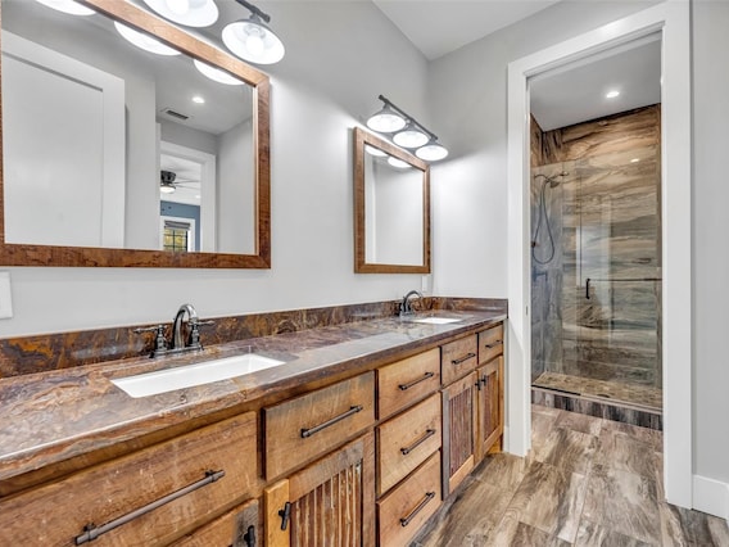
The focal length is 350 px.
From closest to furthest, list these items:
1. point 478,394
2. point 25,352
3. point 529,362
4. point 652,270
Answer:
point 25,352, point 478,394, point 529,362, point 652,270

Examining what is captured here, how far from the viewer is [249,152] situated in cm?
146

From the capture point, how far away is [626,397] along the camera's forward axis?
274cm

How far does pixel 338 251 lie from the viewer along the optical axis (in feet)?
6.09

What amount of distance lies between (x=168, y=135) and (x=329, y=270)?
0.88 metres

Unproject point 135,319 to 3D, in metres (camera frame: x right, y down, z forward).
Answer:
(-0.73, 0.14, 1.15)

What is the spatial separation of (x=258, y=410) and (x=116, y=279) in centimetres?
67

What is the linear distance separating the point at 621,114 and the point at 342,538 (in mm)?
3917

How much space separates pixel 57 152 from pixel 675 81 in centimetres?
254

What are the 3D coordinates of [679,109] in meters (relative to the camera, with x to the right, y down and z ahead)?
(1.54, -0.80, 1.62)

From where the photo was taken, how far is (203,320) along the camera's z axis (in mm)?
1297

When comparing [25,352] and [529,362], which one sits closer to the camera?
[25,352]

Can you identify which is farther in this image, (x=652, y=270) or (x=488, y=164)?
(x=652, y=270)

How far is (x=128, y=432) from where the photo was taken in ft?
1.98

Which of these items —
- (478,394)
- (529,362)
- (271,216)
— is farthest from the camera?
(529,362)

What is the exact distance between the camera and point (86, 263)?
105 centimetres

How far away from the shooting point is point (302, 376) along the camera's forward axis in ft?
2.91

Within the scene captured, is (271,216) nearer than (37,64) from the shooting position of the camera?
No

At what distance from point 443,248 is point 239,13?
1755mm

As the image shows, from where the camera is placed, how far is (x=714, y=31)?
1.55m

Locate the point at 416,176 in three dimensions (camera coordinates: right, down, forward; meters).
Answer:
(0.38, -0.69, 2.45)

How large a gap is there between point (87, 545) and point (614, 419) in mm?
3090

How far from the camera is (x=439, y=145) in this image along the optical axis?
7.55 feet
